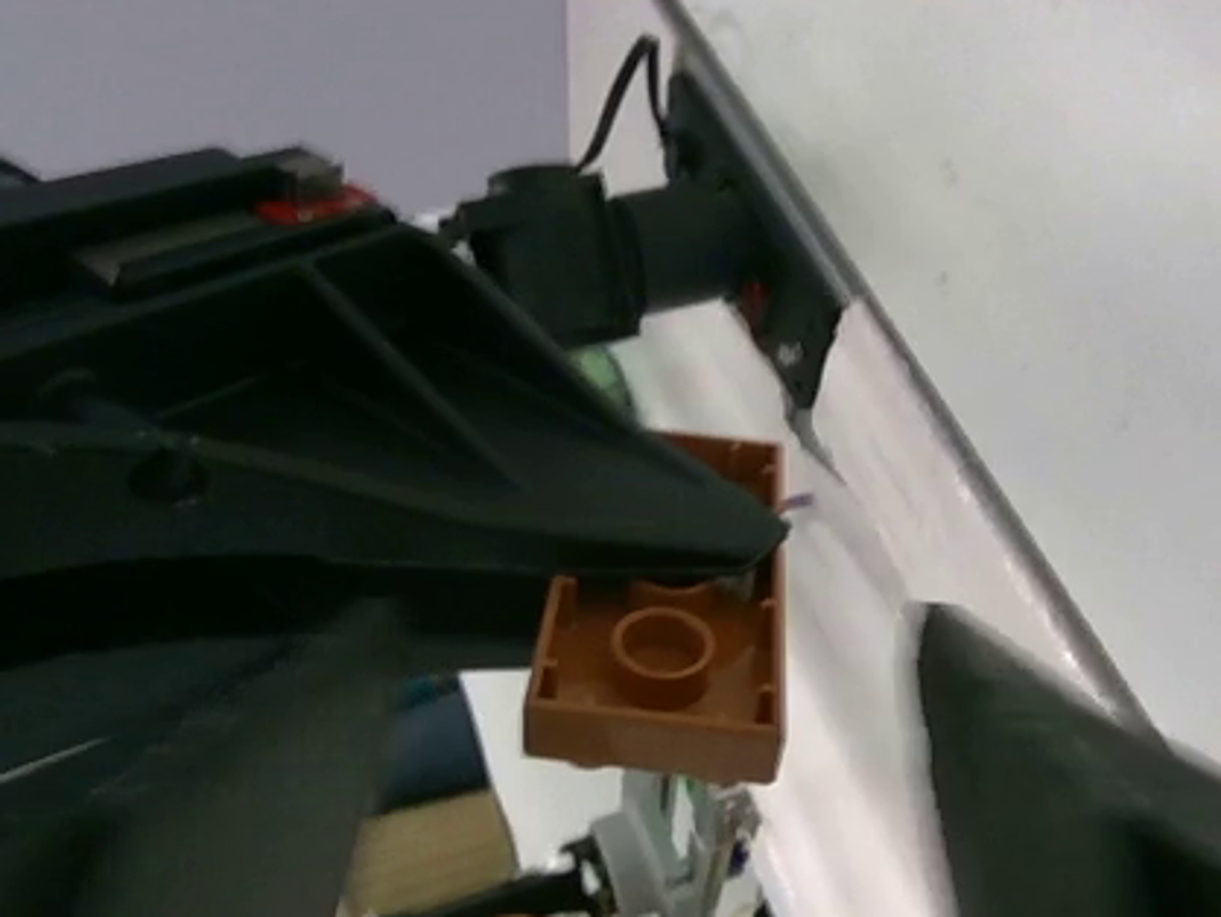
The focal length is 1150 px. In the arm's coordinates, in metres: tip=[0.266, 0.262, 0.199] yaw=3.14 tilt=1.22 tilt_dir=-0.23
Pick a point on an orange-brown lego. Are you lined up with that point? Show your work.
Orange-brown lego: pixel (658, 643)
Where the gripper would land if lowered vertically: (654, 618)
Gap right in the picture ≈ -0.001 m
Gap up in the picture ≈ -0.006 m
Picture right, in the arm's axes = (cos(yaw), sin(yaw)) = (cos(3.14), sin(3.14)) = (-1.000, 0.002)
Picture up, in the arm's axes = (-sin(yaw), cos(yaw)) = (-0.002, -1.000)
Move = gap right * picture right + gap up * picture up = -0.001 * (-1.000, 0.002) + (-0.006) * (-0.002, -1.000) = (0.001, 0.006) m
Target = tip + move = (0.266, 0.262) + (0.001, 0.006) = (0.267, 0.268) m
Distance to move = sqrt(0.001^2 + 0.006^2) = 0.006 m
Lined up (within 0.02 m)? 0.006 < 0.02, so yes
